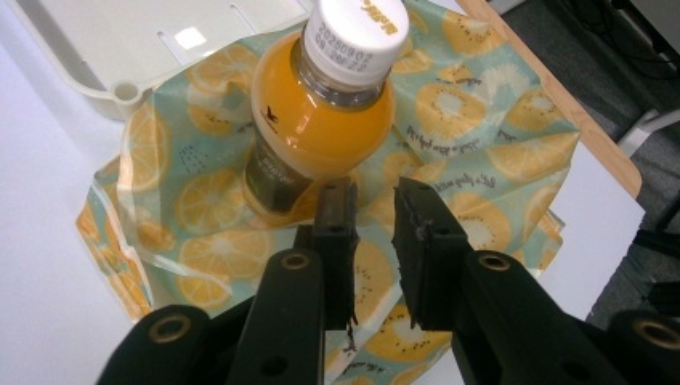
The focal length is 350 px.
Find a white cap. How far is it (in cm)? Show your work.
Position in the image: (358, 28)
Endpoints: (305, 43), (403, 43)
Span in the image = 403 - 305 = 98 px
Actual span ~ 3.0 cm
Depth = focal length * actual span / span in the image = 350 * 3.0 / 98 = 10.7 cm
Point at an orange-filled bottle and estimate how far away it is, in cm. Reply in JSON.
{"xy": [321, 89], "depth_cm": 11.8}
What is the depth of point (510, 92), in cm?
22.6
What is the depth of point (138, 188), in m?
0.186
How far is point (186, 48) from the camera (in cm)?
26.1
